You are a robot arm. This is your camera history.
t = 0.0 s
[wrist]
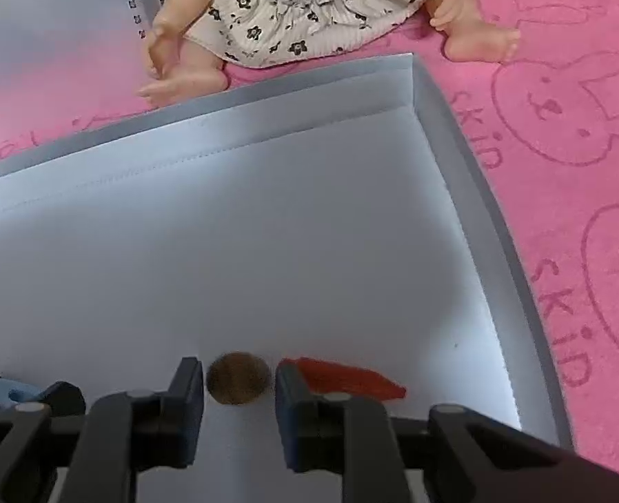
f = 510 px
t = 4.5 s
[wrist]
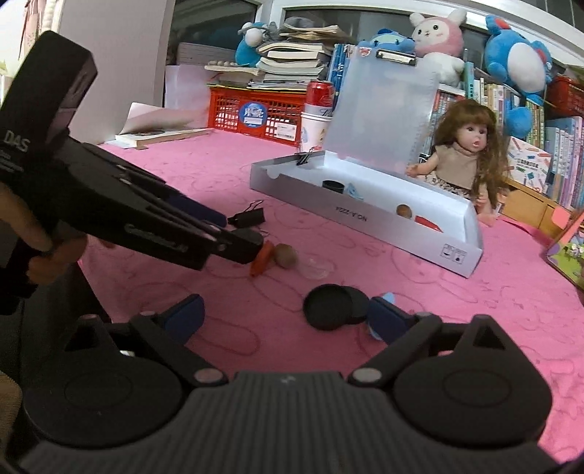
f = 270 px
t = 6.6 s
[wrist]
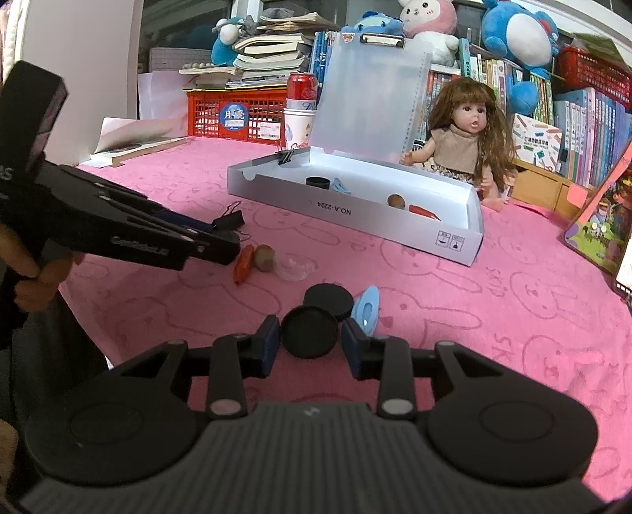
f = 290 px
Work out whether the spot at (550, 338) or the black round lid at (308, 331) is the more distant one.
the spot at (550, 338)
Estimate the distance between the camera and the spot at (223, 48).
667 mm
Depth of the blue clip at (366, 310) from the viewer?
184 mm
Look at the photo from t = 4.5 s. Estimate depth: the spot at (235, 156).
514 mm
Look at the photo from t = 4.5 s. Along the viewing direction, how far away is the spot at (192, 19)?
628 mm
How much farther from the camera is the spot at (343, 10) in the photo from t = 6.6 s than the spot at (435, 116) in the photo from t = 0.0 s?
522 mm
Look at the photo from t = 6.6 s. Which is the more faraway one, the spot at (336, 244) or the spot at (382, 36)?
the spot at (382, 36)
